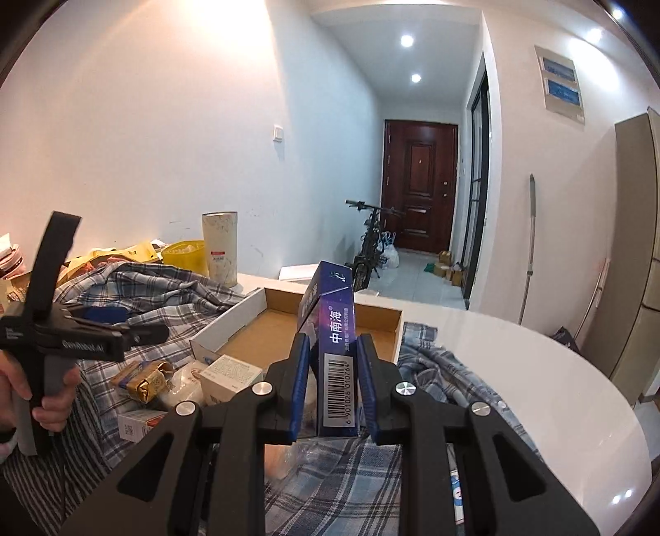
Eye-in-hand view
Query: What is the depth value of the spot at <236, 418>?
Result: 60mm.
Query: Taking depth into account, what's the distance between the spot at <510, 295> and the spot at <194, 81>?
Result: 1926mm.
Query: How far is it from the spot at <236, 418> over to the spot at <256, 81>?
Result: 1448mm.
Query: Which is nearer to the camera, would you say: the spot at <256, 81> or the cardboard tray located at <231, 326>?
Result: The cardboard tray located at <231, 326>.
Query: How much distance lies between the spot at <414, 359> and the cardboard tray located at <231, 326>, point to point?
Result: 263mm.
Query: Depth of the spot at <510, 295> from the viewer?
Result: 1218mm.
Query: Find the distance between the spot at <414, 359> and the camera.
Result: 300mm.
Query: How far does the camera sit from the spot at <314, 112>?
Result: 1595mm.
